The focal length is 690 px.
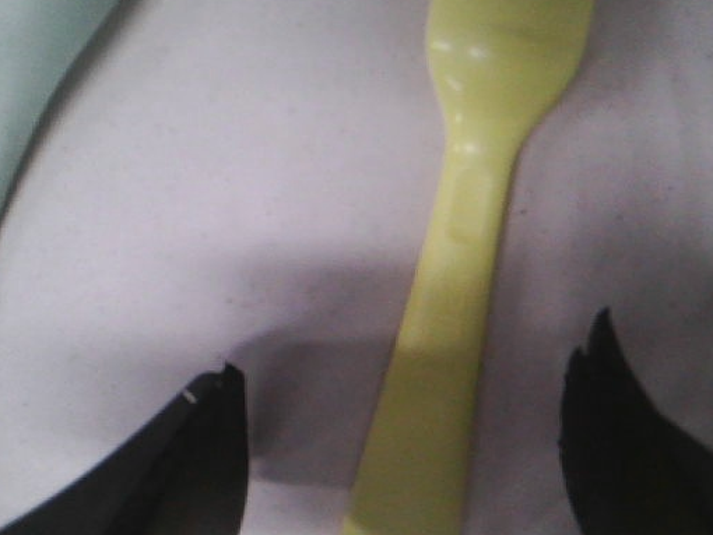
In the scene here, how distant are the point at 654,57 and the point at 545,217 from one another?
3.2 centimetres

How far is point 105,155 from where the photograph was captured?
0.126 meters

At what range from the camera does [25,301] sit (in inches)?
5.18

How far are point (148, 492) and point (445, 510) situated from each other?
62 mm

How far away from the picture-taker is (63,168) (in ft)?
0.416

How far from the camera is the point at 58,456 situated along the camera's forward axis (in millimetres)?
136

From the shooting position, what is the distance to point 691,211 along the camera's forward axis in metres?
0.119

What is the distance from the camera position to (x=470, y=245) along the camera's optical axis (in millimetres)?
121

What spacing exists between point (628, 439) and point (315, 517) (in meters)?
0.069

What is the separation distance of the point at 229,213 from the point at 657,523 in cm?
8.4

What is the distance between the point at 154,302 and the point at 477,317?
0.195 feet

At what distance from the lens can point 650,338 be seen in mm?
124

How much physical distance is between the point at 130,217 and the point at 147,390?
33 millimetres

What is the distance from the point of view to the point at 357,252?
126 millimetres

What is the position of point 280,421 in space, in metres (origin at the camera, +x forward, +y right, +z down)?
(0.132, -0.014, 0.029)

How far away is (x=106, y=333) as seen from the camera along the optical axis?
0.132 metres

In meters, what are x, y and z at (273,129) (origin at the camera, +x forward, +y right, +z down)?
(0.123, -0.015, -0.025)

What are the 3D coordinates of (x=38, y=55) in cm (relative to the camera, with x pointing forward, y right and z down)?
(11.4, -5.2, -3.5)
